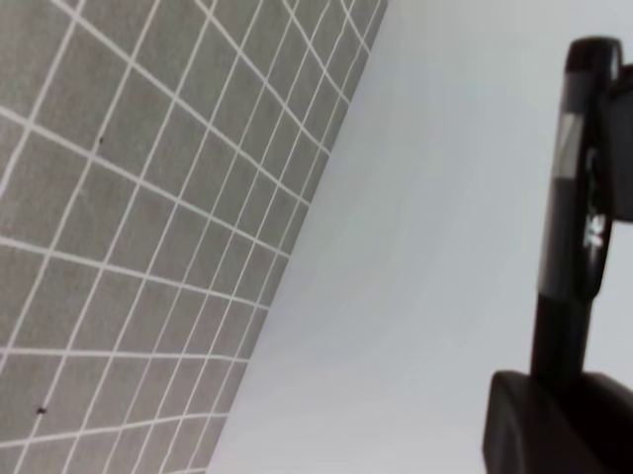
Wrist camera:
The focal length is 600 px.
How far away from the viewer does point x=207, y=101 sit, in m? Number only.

0.367

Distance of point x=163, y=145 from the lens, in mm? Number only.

345

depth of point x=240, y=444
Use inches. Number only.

20.0

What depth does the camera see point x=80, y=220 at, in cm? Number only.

30.6

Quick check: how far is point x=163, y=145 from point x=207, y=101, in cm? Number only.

4.4

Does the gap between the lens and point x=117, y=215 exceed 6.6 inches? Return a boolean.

True

